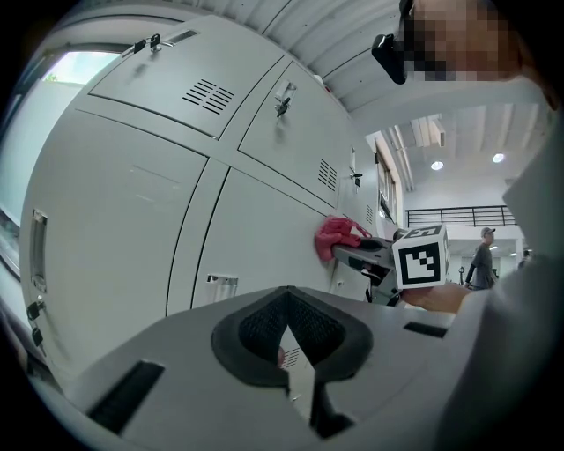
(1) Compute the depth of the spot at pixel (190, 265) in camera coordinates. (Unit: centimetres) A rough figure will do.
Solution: roughly 14 centimetres
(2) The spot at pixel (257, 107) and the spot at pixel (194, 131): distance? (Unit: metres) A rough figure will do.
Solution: roughly 0.13 metres
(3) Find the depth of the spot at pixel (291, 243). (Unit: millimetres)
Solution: roughly 233 millimetres
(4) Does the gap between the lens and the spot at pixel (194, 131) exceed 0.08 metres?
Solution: yep
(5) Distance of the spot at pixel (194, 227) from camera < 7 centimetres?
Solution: nope
